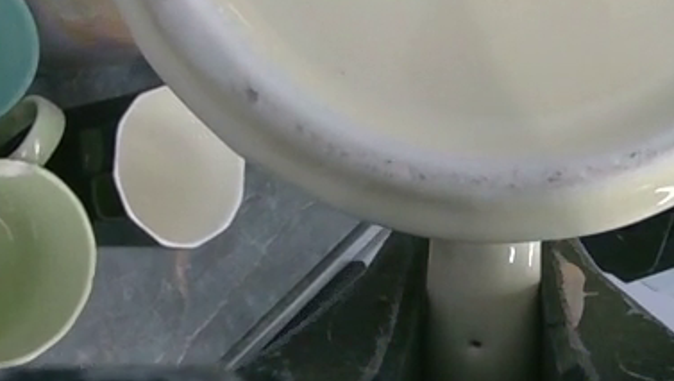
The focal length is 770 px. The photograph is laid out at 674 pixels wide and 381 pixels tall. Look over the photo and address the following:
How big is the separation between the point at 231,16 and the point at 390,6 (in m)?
0.018

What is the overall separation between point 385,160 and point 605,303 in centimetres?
3.2

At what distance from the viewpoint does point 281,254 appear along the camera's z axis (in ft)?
2.072

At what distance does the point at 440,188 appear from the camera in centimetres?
8.6

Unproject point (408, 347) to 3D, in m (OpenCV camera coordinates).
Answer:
(0.008, 0.016, 0.082)

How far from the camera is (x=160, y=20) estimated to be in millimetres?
91

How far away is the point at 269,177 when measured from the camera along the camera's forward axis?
2.054 ft

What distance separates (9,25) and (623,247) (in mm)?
312

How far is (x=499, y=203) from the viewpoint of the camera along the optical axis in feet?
0.277

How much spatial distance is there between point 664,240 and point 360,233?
1.392 ft

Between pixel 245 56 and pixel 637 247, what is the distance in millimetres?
260

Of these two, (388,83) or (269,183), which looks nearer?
(388,83)

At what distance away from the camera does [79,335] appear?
49.2cm

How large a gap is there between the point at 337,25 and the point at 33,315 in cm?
34.5

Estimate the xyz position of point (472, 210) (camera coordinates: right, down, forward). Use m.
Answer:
(0.015, 0.002, 0.086)

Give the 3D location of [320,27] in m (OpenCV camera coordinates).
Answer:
(-0.002, -0.019, 0.089)

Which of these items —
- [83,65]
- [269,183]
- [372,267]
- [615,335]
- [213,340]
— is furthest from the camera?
[269,183]

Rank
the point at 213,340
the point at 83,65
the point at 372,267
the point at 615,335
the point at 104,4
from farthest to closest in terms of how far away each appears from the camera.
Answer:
1. the point at 213,340
2. the point at 83,65
3. the point at 104,4
4. the point at 372,267
5. the point at 615,335

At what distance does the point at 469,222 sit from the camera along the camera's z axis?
0.087 meters

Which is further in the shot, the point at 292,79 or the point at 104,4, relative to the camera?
the point at 104,4

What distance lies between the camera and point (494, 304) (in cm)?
9.7

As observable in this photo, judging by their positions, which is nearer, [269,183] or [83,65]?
[83,65]

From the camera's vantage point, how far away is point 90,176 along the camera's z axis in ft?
1.283
